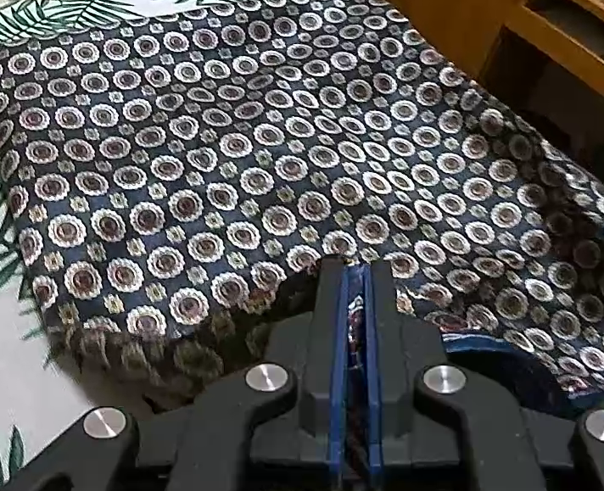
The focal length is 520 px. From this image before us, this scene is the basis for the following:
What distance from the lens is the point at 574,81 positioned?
4.565 ft

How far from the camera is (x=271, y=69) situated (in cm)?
30.8

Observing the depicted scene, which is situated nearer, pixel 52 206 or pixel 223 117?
pixel 52 206

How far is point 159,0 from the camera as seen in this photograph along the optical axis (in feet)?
1.279

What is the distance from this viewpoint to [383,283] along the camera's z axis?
0.118 m

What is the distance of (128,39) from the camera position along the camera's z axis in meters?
0.284

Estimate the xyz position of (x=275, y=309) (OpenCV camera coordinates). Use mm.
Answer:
(-11, 27, 217)

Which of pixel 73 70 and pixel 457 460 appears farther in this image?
pixel 73 70

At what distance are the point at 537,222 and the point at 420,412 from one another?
8.78 inches

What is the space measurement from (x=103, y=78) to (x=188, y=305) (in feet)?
0.465

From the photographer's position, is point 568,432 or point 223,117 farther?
point 223,117

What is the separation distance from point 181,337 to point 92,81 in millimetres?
152

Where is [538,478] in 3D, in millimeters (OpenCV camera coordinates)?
(31, 33, 62)

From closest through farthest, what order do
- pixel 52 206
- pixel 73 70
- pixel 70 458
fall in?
pixel 70 458, pixel 52 206, pixel 73 70

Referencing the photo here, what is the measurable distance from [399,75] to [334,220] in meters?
0.130

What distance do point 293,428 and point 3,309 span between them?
0.564 feet

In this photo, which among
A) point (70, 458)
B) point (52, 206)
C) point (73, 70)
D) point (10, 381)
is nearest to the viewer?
point (70, 458)

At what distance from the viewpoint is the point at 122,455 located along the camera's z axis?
72 mm

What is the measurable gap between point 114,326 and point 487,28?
1302 millimetres

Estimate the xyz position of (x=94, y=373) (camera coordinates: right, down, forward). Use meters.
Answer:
(-0.083, 0.054, 0.196)

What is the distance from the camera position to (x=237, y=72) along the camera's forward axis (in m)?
0.301

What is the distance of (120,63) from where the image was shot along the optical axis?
27.3cm

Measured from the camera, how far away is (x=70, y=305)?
0.194 meters
